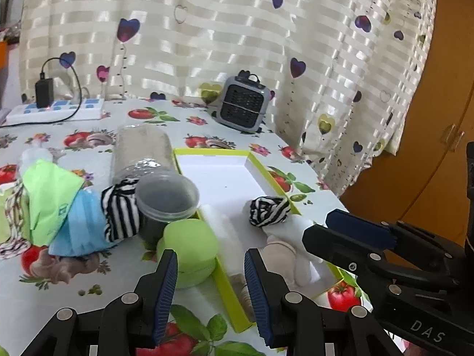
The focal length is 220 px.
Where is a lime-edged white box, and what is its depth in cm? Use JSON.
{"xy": [268, 176], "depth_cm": 36.9}
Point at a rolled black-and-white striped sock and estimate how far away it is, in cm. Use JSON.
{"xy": [269, 211], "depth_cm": 28.2}
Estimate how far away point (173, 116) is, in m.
0.54
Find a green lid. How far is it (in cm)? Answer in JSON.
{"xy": [190, 245], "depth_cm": 19.3}
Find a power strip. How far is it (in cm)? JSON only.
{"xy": [58, 113], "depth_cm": 39.3}
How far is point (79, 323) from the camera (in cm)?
6.3
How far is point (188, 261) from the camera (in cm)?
18.3
